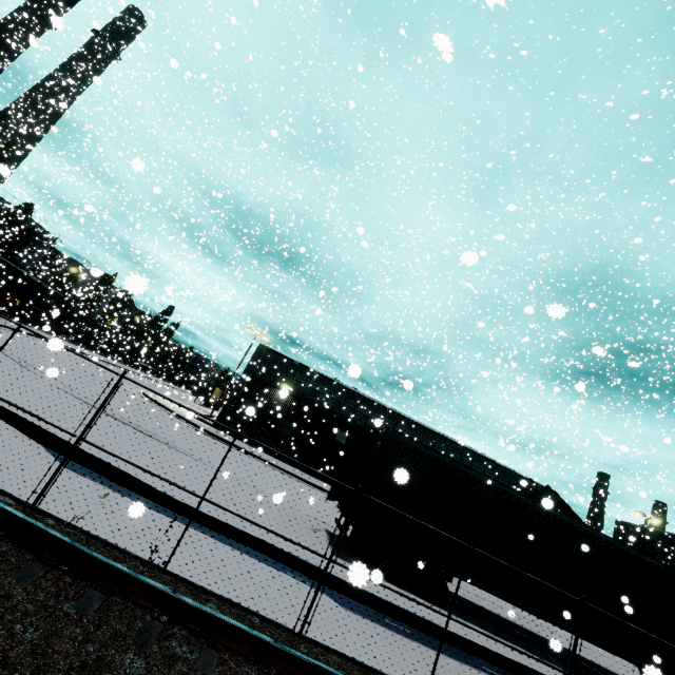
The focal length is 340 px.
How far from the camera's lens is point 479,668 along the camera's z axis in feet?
25.5

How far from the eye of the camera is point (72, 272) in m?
59.3

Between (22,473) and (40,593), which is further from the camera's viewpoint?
(22,473)

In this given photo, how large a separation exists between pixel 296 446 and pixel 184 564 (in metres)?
23.7

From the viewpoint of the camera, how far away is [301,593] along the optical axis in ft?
20.5

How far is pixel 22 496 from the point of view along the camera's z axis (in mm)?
4953

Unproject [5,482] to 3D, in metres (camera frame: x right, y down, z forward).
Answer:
(-5.01, 2.19, 5.10)

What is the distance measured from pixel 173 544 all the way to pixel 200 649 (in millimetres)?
2612

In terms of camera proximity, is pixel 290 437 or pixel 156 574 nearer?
pixel 156 574

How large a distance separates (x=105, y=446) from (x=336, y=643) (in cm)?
713

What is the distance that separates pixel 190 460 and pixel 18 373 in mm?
6864

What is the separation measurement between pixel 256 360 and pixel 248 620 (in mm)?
25577

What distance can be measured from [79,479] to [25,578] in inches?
145

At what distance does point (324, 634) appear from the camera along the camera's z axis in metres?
5.25

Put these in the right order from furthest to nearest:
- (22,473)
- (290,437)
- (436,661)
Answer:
(290,437) → (22,473) → (436,661)

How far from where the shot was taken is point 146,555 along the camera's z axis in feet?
16.4

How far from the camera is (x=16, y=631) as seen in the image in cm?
274

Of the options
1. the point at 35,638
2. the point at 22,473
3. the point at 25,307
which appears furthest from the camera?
the point at 25,307

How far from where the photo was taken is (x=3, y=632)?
2.69m

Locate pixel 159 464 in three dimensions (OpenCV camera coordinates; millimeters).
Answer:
(-4957, 3545, 9414)

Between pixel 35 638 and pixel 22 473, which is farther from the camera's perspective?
pixel 22 473

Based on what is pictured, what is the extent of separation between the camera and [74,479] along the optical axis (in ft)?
20.7

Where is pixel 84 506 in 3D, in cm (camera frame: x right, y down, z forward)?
(-413, 277, 552)
